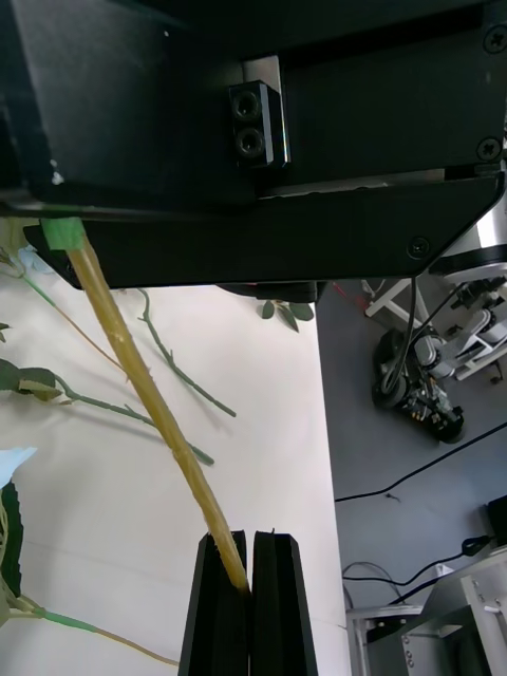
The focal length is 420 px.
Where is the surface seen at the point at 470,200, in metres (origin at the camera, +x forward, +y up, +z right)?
(0.078, 0.026, 0.042)

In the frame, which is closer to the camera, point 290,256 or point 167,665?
point 290,256

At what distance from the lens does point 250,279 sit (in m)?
0.098

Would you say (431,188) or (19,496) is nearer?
(431,188)

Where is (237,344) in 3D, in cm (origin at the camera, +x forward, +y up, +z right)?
(61.2, -1.0, -2.1)

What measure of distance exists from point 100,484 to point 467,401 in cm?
322.5

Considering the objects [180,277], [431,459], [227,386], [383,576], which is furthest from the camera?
[431,459]

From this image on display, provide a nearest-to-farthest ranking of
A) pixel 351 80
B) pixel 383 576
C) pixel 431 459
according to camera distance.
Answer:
pixel 351 80 → pixel 383 576 → pixel 431 459

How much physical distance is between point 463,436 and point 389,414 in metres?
0.600

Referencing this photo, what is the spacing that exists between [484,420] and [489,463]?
0.457m

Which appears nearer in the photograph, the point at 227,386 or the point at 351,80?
the point at 351,80

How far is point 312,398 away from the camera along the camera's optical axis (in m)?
0.643

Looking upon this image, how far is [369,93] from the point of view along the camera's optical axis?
0.077m

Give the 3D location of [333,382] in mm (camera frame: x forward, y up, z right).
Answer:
(2157, -232, 426)

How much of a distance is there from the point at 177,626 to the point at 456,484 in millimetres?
2346

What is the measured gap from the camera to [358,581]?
57.59 inches

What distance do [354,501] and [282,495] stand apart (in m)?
1.371

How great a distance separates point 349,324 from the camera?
8.800 feet

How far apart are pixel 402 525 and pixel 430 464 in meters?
0.563

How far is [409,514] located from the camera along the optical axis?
6.131 feet

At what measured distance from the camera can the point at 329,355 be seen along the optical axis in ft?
7.572

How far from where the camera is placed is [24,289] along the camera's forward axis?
0.448 meters

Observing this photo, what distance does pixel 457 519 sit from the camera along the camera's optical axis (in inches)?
81.50
